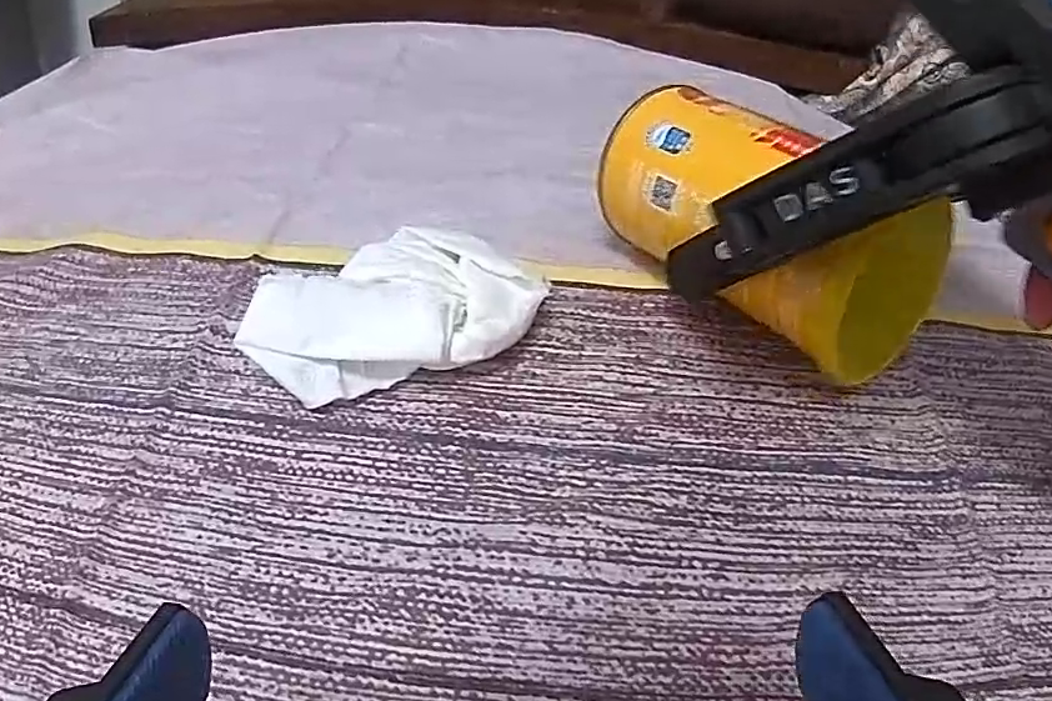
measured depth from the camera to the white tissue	23.4 cm.
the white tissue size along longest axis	9.6 cm.
